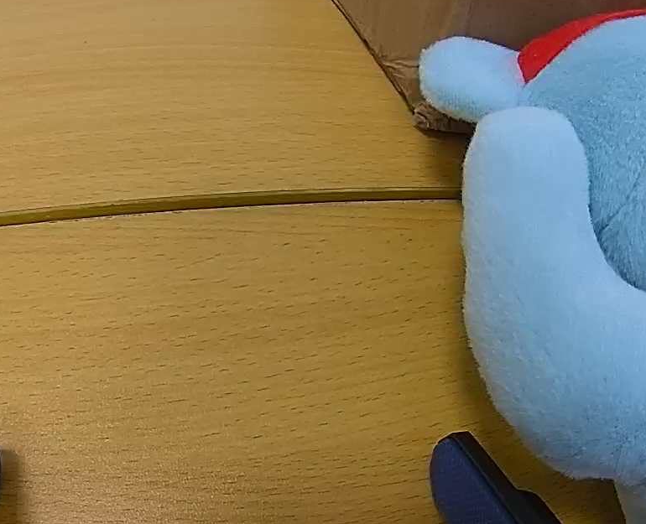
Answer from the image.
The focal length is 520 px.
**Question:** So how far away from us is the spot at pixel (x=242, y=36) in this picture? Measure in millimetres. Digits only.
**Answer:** 251

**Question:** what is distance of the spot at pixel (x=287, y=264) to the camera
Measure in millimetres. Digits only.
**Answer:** 159

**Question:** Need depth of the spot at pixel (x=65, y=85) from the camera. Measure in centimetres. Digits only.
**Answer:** 20.7

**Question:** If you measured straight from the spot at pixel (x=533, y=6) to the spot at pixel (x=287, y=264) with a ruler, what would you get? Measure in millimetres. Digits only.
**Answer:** 132

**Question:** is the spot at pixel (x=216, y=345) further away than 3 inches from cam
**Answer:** yep

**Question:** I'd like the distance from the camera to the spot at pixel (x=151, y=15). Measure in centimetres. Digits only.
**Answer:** 26.1

